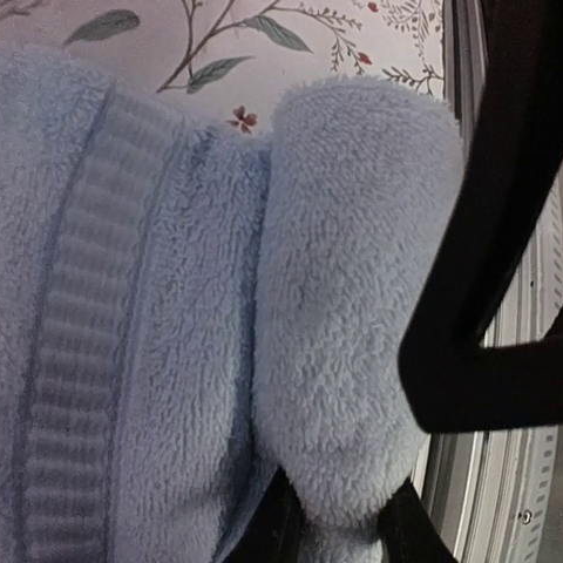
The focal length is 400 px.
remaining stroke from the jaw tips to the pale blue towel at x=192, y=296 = 14 mm
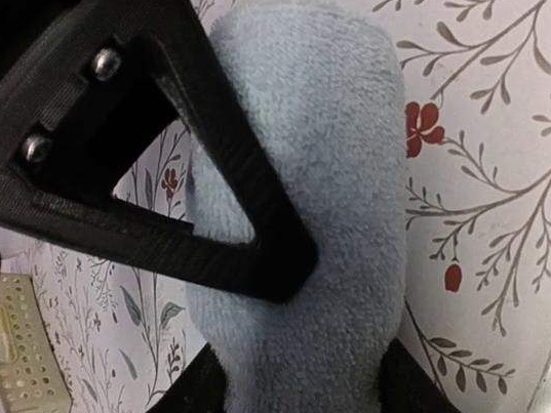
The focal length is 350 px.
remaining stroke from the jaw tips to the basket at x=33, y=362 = 88 mm
